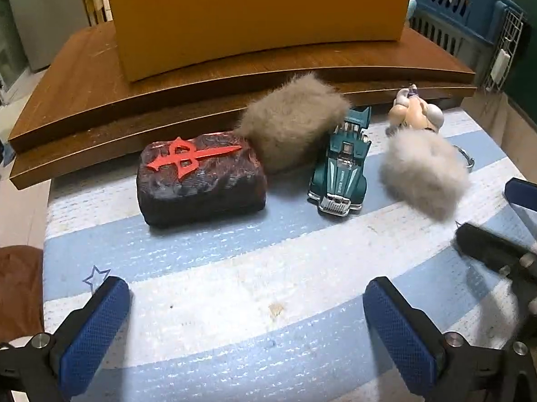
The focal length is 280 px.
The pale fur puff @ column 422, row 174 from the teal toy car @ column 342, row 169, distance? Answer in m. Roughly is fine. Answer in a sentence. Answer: The segment joining the pale fur puff @ column 422, row 174 and the teal toy car @ column 342, row 169 has a length of 0.04 m.
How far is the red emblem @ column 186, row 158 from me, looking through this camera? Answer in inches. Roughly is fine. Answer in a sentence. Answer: In this image, the depth of the red emblem @ column 186, row 158 is roughly 5 in.
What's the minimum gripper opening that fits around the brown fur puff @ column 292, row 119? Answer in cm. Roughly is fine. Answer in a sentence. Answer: The brown fur puff @ column 292, row 119 measures 4 cm across.
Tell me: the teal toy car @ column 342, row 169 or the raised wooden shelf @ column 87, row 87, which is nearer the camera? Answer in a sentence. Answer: Between the teal toy car @ column 342, row 169 and the raised wooden shelf @ column 87, row 87, the one that comes first in depth is the teal toy car.
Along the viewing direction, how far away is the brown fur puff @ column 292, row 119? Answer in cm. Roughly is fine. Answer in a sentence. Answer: The brown fur puff @ column 292, row 119 is at a depth of 12 cm.
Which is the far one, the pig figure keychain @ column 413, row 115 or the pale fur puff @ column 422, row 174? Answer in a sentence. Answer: Of the pig figure keychain @ column 413, row 115 and the pale fur puff @ column 422, row 174, the one sitting further away is the pig figure keychain.
